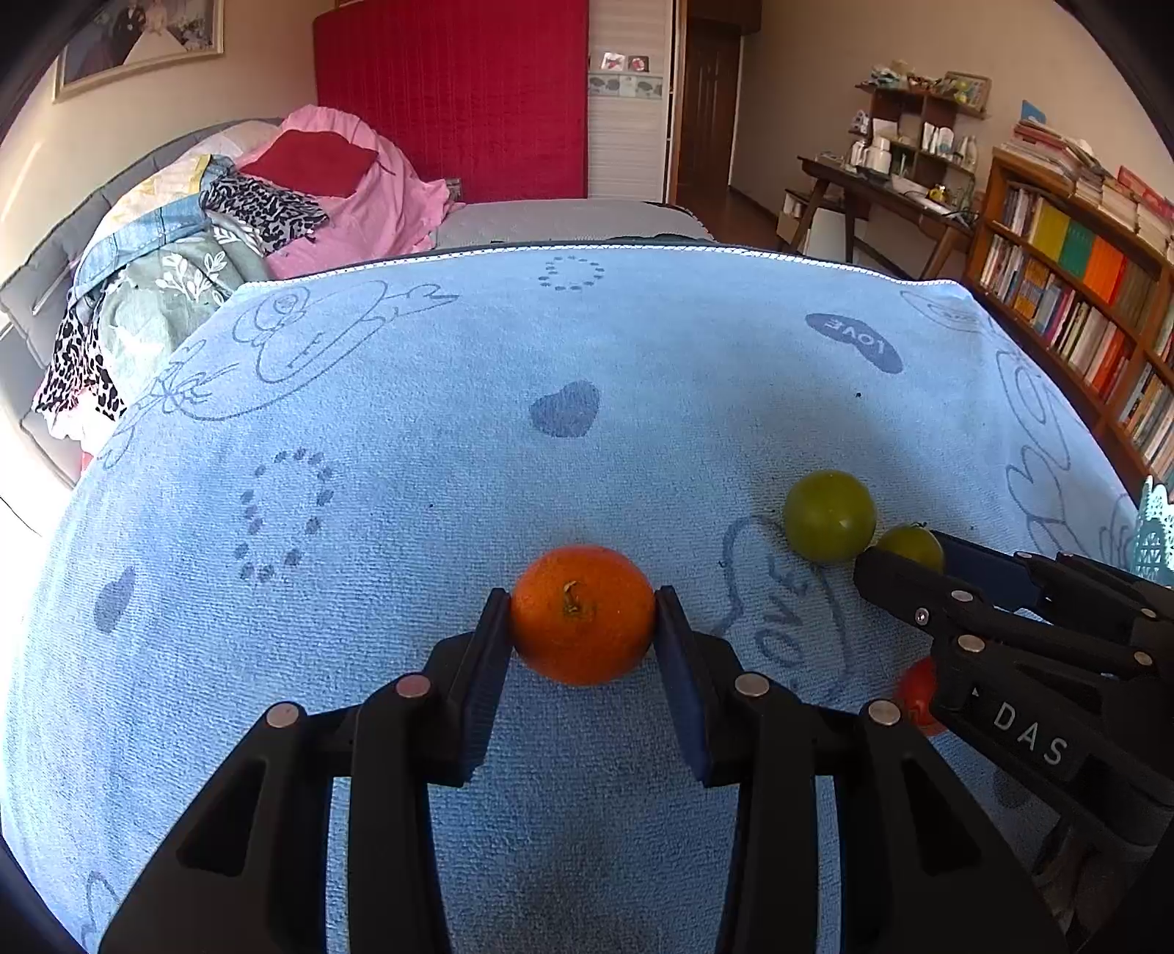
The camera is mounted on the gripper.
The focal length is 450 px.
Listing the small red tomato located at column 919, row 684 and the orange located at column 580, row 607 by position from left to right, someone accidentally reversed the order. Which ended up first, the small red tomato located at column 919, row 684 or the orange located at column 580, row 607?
The small red tomato.
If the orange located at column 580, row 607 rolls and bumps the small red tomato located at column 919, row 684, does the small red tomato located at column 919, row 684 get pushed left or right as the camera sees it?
Right.
